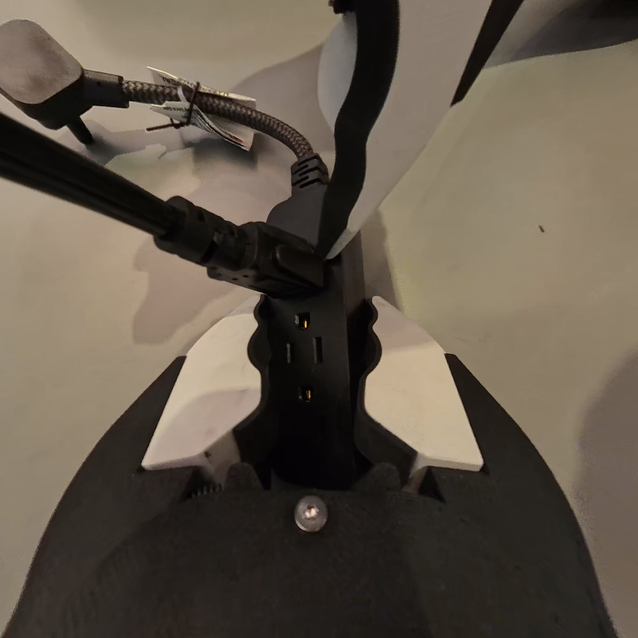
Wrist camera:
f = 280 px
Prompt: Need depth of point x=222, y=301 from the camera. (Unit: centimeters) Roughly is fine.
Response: About 15 cm from the camera.

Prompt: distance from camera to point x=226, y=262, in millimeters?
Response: The camera is 80 mm from point x=226, y=262.

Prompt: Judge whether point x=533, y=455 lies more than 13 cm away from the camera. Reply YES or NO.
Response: NO

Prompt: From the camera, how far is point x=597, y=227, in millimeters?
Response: The depth is 158 mm.

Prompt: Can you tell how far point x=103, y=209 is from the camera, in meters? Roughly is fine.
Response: About 0.06 m.

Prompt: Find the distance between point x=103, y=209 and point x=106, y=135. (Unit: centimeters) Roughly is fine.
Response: Around 17 cm.

